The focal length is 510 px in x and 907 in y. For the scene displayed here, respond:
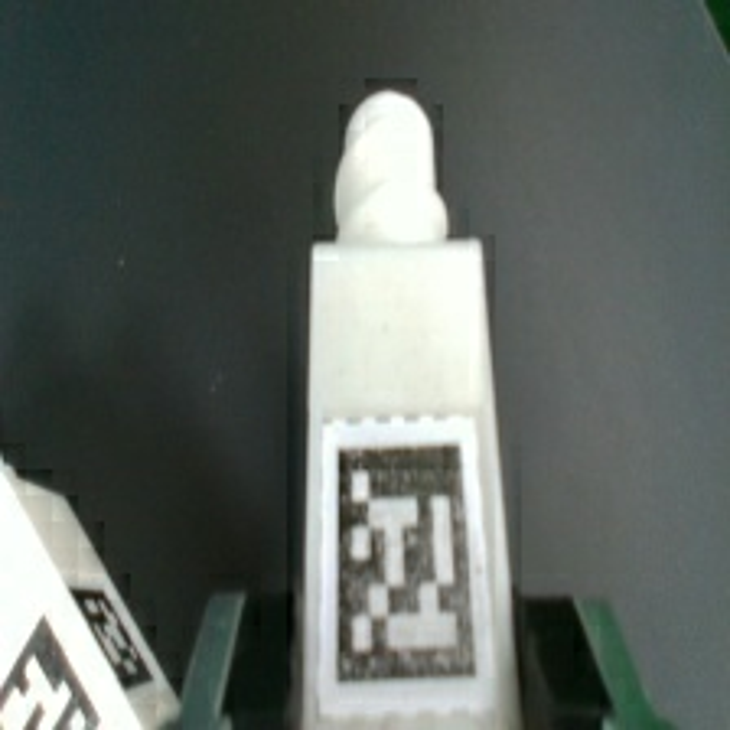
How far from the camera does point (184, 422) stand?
157 millimetres

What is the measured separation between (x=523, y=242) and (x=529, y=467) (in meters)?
0.04

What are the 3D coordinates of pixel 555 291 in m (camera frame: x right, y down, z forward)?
(0.061, -0.012, 0.169)

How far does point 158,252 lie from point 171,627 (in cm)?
6.6

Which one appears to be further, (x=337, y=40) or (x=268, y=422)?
(x=337, y=40)

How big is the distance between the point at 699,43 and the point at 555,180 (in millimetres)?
65

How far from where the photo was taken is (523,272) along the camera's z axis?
6.69 inches

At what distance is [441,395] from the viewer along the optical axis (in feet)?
0.27

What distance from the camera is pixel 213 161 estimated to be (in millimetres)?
172

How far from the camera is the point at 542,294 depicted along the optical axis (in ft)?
0.55

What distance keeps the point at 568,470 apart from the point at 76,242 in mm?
161

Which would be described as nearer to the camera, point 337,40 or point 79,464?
point 79,464

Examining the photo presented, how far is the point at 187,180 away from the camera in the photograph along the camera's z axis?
171 mm

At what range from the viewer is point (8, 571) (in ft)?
0.39

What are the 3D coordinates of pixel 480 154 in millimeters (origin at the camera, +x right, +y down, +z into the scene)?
(38, -39, 177)

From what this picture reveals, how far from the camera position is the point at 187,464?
0.15 meters

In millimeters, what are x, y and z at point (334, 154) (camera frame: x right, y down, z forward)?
(-12, -39, 174)

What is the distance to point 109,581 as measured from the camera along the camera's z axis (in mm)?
146

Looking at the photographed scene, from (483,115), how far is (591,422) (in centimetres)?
6.8

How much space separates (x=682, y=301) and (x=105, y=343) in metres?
0.19
